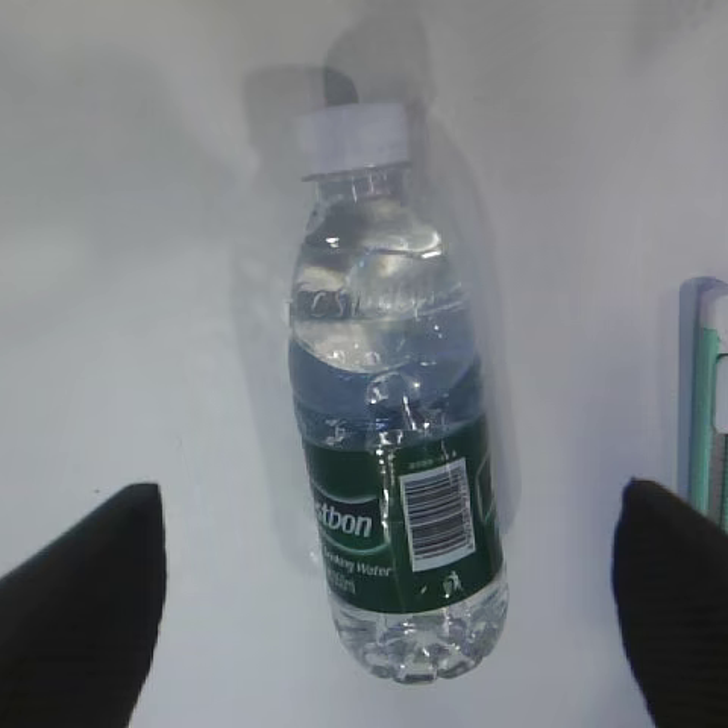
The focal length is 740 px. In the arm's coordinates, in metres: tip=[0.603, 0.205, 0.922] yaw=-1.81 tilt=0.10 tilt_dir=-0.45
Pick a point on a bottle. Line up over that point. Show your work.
Bottle: at (384, 363)
Going straight down, the gripper lands at: (380, 366)
Offset right in the picture ≈ 0.001 m
Offset up in the picture ≈ 0.001 m
Picture right, in the arm's axes = (cos(yaw), sin(yaw)) = (cos(-1.81), sin(-1.81)) = (-0.237, -0.972)
Picture up, in the arm's axes = (-sin(yaw), cos(yaw)) = (0.972, -0.237)
Move = offset right × picture right + offset up × picture up = 0.001 × (-0.237, -0.972) + 0.001 × (0.972, -0.237) = (0.001, -0.001) m
Target = tip + move = (0.603, 0.205) + (0.001, -0.001) = (0.604, 0.204) m
Length of the move = √(0.001² + (-0.001)²) = 0.001 m
Lined up already (within 0.02 m)? 0.001 < 0.02, so yes
